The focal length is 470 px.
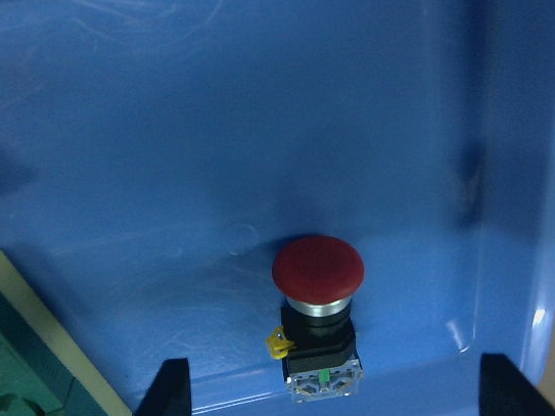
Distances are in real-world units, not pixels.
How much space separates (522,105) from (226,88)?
11.3 centimetres

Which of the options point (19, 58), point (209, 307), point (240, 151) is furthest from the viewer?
point (209, 307)

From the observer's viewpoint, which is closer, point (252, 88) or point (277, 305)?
point (252, 88)

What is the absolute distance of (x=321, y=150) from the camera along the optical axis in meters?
0.195

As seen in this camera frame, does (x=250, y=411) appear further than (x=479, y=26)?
Yes

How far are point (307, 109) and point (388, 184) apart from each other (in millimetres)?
52

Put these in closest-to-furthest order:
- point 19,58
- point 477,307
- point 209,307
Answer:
point 19,58 < point 209,307 < point 477,307

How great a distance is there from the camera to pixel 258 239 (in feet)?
0.701

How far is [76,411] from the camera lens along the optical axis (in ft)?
0.709

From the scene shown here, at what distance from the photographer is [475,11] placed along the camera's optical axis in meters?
0.173

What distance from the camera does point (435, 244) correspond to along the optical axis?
8.96 inches

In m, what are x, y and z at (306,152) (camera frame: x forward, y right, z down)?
(0.195, 0.012, -0.023)

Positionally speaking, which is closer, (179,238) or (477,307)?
(179,238)

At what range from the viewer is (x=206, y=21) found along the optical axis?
16.4 cm

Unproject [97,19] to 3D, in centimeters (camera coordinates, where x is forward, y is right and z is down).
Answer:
(16.0, -6.0, -6.3)

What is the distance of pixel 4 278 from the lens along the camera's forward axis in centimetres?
19.6

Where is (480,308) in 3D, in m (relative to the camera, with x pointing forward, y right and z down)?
(0.249, 0.108, 0.053)

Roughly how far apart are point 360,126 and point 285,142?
3.1cm

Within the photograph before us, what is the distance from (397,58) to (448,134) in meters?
0.042

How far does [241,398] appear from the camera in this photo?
0.267 metres

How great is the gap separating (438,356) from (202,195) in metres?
0.167

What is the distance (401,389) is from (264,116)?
0.174 m

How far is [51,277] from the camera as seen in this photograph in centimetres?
21.0
